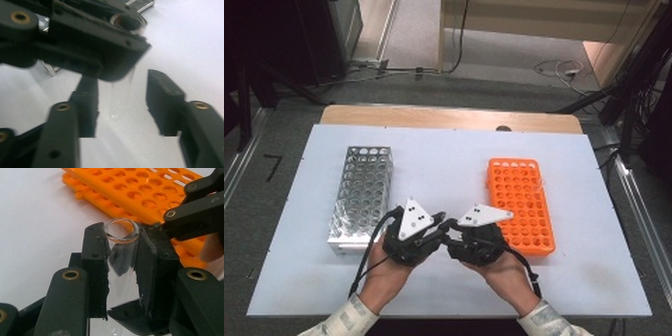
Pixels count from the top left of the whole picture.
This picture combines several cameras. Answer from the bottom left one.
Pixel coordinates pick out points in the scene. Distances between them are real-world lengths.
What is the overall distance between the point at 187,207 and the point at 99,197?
203 mm

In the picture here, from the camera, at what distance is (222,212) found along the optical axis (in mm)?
107

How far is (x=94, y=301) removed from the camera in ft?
0.278

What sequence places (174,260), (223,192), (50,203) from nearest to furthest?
1. (174,260)
2. (223,192)
3. (50,203)

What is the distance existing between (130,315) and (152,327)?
0.010 meters

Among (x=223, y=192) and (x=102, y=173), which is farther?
(x=102, y=173)

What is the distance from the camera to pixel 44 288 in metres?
0.228

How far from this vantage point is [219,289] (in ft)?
0.222

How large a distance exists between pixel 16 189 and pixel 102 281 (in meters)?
0.304

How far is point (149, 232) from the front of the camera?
101mm

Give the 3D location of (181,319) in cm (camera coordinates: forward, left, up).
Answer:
(7.8, -2.4, -2.3)

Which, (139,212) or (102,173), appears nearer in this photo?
(139,212)

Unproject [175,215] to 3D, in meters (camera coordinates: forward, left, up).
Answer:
(0.112, -0.032, 0.019)

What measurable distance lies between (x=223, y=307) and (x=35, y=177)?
35.7 centimetres

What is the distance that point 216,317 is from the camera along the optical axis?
2.22 inches

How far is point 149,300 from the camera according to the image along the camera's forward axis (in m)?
0.084

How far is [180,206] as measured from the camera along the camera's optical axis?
0.384ft
